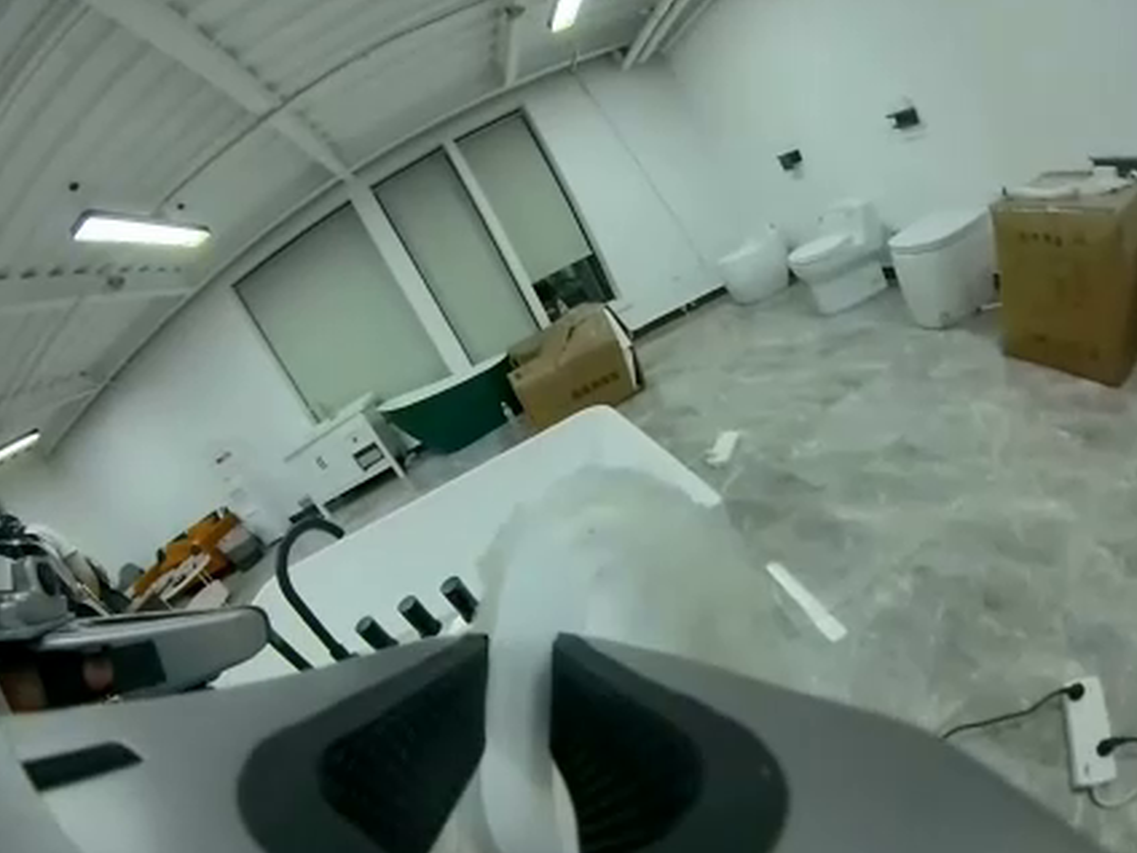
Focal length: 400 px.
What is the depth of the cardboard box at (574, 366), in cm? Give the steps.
Real size ≈ 81.0 cm
Edge pixels: (516, 396), (626, 341)
Size in pixels = sqrt((626 - 516)^2 + (396 - 341)^2) = 123 px
Distance from the camera = focal length * real size / size in pixels = 400 * 81.0 / 123 = 263.4 cm
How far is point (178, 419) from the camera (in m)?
3.907
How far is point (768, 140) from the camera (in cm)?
260.9
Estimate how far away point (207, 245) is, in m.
3.171
